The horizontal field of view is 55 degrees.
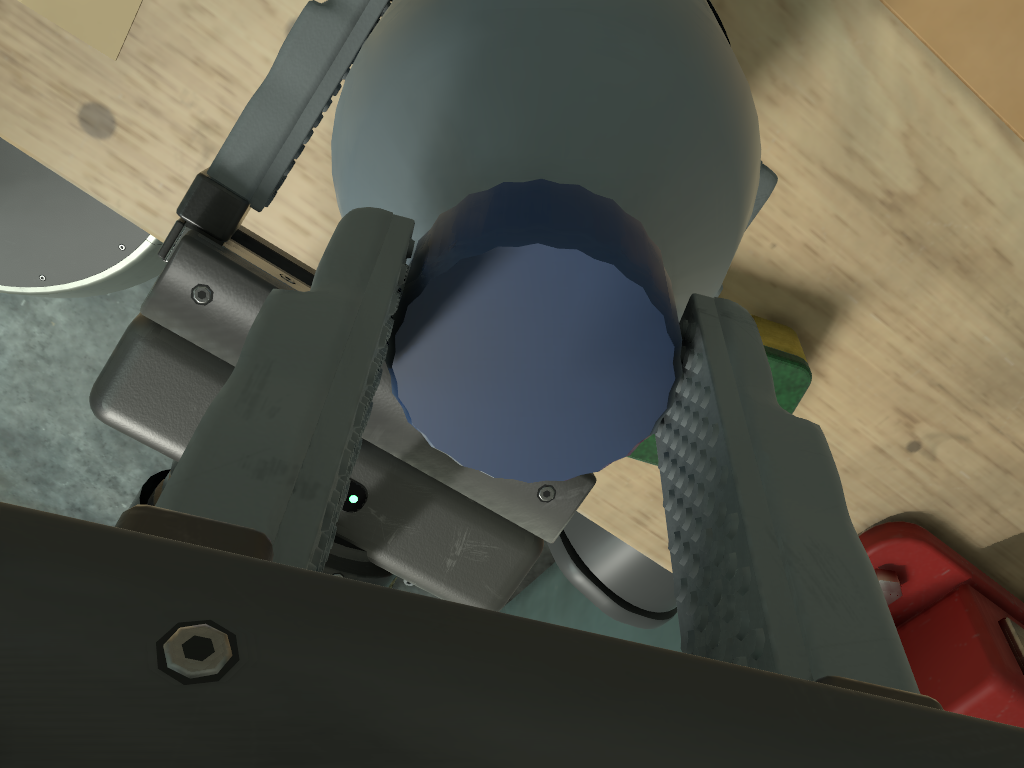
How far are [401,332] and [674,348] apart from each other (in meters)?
0.04

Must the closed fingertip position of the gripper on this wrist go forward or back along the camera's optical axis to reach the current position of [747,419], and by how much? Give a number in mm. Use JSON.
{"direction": "back", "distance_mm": 31}

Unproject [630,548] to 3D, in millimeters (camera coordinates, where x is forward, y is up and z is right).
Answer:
(1033, -174, 125)

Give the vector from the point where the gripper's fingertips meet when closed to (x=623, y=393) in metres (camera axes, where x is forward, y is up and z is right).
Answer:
(-0.011, -0.013, 0.012)

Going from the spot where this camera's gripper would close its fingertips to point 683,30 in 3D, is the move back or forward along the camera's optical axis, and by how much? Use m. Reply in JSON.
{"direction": "forward", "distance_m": 0.021}

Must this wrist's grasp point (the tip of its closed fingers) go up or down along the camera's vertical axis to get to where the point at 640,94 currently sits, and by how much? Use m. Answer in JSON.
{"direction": "up", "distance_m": 0.036}

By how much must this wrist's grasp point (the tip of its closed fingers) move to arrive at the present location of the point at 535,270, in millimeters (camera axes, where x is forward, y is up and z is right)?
(-22, 4, -1)

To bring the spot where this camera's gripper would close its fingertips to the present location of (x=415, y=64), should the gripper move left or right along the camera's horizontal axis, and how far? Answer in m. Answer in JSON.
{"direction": "left", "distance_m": 0.021}

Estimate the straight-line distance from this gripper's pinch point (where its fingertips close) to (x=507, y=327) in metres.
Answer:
0.02

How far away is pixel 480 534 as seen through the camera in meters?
0.24

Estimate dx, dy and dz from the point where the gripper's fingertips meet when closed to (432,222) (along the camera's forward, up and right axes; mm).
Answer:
(9, 15, -17)

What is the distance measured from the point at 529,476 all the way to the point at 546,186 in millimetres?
44

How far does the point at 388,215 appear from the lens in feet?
0.46

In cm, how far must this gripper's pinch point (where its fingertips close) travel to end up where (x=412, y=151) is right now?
3.7

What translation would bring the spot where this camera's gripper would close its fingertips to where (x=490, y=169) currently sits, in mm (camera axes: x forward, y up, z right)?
(4, 23, -8)

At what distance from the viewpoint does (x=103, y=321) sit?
4.839 ft

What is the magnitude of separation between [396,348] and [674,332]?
3.9 cm

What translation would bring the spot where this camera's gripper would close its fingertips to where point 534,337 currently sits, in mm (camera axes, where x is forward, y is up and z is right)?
(-16, -5, -1)

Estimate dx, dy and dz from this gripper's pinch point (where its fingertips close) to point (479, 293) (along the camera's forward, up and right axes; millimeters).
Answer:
(-19, 1, -9)

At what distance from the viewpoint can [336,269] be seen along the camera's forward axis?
0.13 meters
